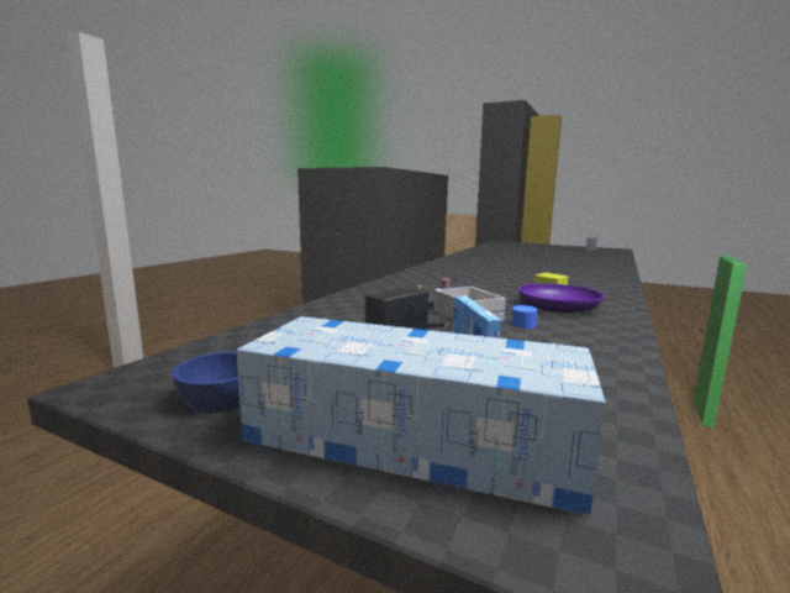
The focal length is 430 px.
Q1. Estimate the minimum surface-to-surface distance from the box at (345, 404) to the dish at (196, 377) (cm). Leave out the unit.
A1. 2.6

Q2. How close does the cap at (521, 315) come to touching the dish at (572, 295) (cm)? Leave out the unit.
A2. 6.0

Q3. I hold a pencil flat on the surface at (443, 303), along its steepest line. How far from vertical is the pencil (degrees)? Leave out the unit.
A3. 0

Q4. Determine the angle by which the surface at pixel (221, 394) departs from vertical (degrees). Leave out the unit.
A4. 13

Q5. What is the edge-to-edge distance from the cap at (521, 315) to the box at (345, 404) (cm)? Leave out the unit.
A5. 28.4

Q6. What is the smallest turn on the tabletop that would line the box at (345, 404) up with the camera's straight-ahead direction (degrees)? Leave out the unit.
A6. 72

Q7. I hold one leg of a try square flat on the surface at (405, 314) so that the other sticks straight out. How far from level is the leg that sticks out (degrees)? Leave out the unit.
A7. 0

